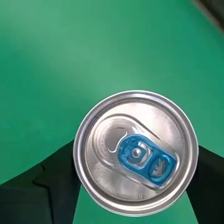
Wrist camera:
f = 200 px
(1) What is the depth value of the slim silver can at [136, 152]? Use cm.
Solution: 9.0
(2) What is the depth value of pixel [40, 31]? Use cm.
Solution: 27.6
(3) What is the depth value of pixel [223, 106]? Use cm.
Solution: 27.4
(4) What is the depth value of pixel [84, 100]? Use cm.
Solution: 27.2
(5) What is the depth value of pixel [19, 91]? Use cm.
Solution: 27.2
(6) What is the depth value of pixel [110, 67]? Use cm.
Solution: 27.5
